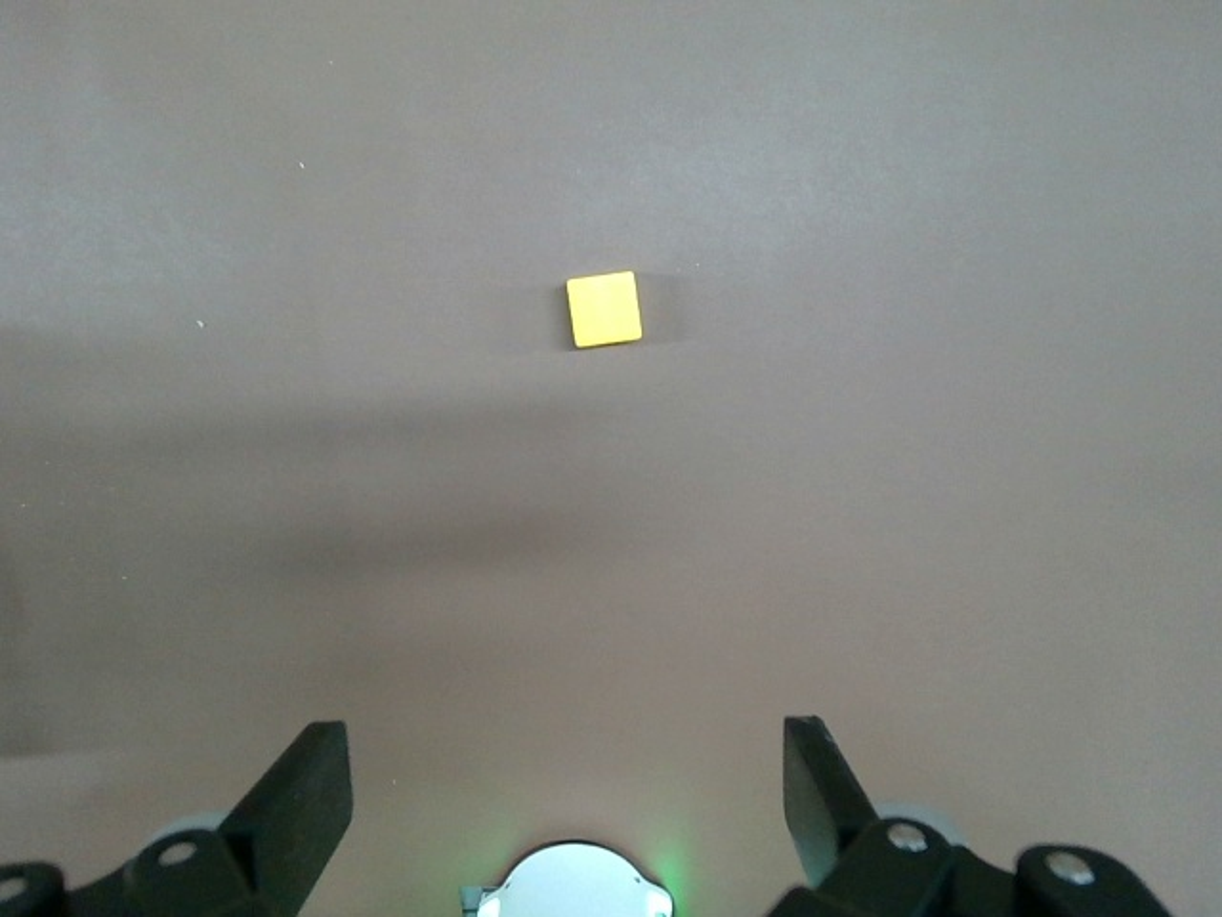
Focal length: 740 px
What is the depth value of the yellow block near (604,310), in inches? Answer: 21.3
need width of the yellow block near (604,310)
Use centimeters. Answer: 4.9
